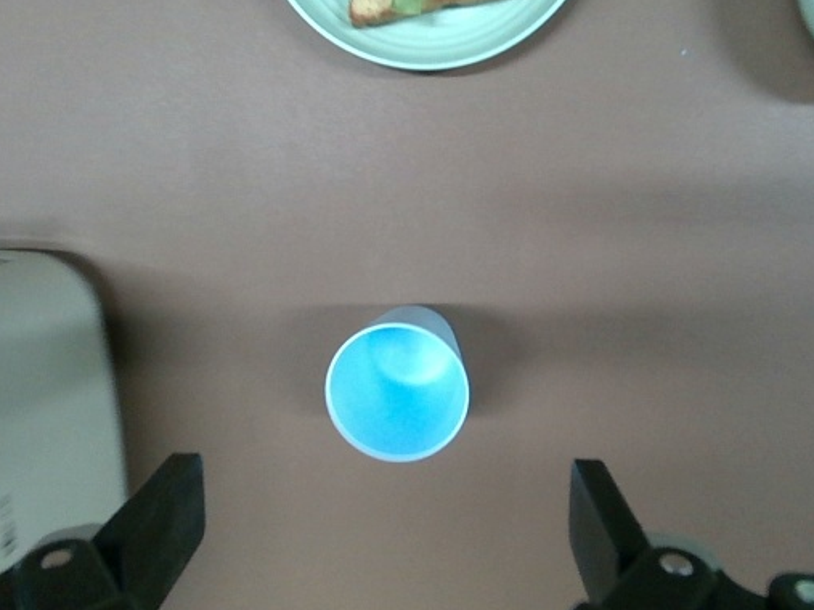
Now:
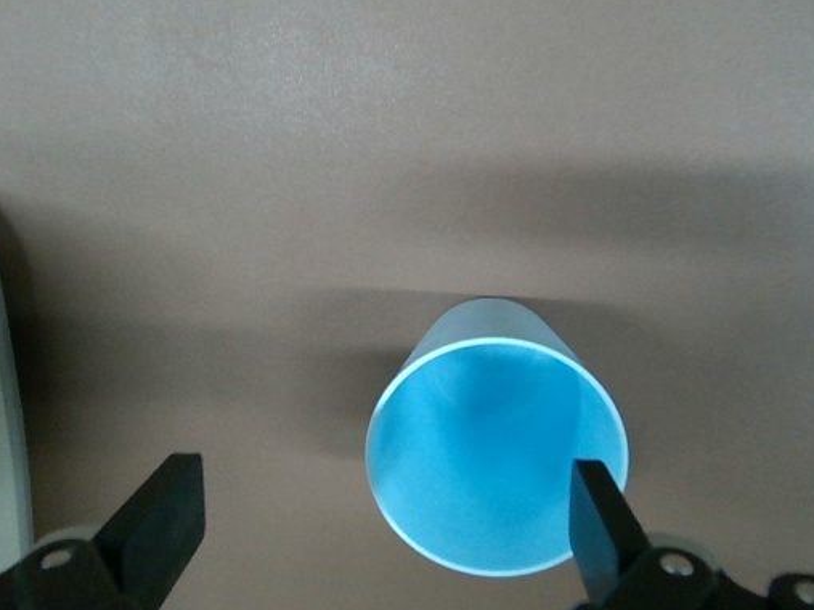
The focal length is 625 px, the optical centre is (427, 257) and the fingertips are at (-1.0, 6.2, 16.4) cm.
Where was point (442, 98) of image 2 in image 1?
[370, 184]
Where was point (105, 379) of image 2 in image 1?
[170, 373]
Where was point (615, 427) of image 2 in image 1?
[465, 391]
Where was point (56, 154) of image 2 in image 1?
[134, 231]
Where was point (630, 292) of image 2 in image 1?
[495, 297]
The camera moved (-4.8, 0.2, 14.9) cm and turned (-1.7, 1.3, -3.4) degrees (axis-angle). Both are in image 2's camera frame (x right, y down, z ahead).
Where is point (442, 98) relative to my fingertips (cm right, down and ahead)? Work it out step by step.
Same point in image 1: (370, 184)
Lens distortion: small
Corrected for the turn = (370, 184) rotated by (1.7, -1.3, 3.4) degrees = (360, 161)
Shift in x = 360 − 442 = -82 px
Pixels from centre = 360 − 427 = -67 px
Depth = (focal length × move right − pixels from centre × move ahead) ÷ shift = (625 × (-4.8) − (-67) × 14.9) ÷ (-82) = (-3000 − (-998.3)) ÷ (-82) = -2001.7 ÷ (-82) = 24.4 cm
Right of the camera = (x − centre x) × depth ÷ focal length = (442 − 427) × 24.4 ÷ 625 = 0.6 cm
Down from the camera = (y − centre y) × depth ÷ focal length = (98 − 257) × 24.4 ÷ 625 = -6.2 cm
From the fingertips = (right, down, depth) − fingertips = (0.6, -6.2, 24.4) − (-1.0, 6.2, 16.4) = (1.6, -12.4, 8.0) cm
Is that point where the fingertips would close? no
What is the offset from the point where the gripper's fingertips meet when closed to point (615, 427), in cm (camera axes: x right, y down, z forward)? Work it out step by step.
Same point in image 1: (465, 391)
Lens distortion: small
Corrected for the turn = (465, 391) rotated by (1.7, -1.3, 3.4) degrees = (443, 373)
Shift in x = 443 − 615 = -172 px
Pixels from centre = 443 − 427 = 16 px
Depth = (focal length × move right − pixels from centre × move ahead) ÷ shift = (625 × (-4.8) − 16 × 14.9) ÷ (-172) = (-3000 − 238.4) ÷ (-172) = -3238.4 ÷ (-172) = 18.8 cm
Right of the camera = (x − centre x) × depth ÷ focal length = (615 − 427) × 18.8 ÷ 625 = 5.7 cm
Down from the camera = (y − centre y) × depth ÷ focal length = (427 − 257) × 18.8 ÷ 625 = 5.1 cm
From the fingertips = (right, down, depth) − fingertips = (5.7, 5.1, 18.8) − (-1.0, 6.2, 16.4) = (6.7, -1.1, 2.4) cm
Is that point where the fingertips would close? no
